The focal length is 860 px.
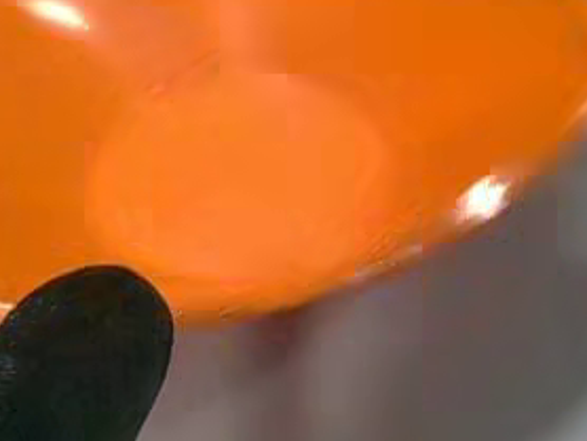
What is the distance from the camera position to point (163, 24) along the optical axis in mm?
284

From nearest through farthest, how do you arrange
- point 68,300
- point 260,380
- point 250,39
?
point 68,300, point 260,380, point 250,39

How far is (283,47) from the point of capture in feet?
0.920

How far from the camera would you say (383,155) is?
250 mm

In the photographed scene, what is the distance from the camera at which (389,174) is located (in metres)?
0.244

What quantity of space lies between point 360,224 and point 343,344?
0.039 m

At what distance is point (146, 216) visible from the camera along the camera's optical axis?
0.248 metres

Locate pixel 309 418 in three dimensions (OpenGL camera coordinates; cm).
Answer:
(0.4, -4.6, -19.8)

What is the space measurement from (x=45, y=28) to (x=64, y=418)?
0.719 feet

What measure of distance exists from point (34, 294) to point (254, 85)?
0.624 feet

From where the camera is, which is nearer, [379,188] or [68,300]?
[68,300]

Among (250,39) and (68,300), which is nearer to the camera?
(68,300)

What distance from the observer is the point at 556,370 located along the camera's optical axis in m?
0.196

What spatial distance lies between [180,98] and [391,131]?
69 mm

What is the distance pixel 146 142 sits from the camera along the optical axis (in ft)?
0.874

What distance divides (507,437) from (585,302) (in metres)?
0.042

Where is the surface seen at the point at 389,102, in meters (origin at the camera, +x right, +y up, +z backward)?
(0.029, 0.035, -0.260)

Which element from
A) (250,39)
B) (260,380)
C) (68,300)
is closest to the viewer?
(68,300)

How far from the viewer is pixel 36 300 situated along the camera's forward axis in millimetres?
90

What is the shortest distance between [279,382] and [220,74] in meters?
0.116

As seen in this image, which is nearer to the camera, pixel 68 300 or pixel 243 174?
pixel 68 300

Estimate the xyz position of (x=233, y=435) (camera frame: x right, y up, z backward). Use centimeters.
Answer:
(-1.3, -5.0, -19.8)

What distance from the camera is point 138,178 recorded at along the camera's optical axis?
258 mm
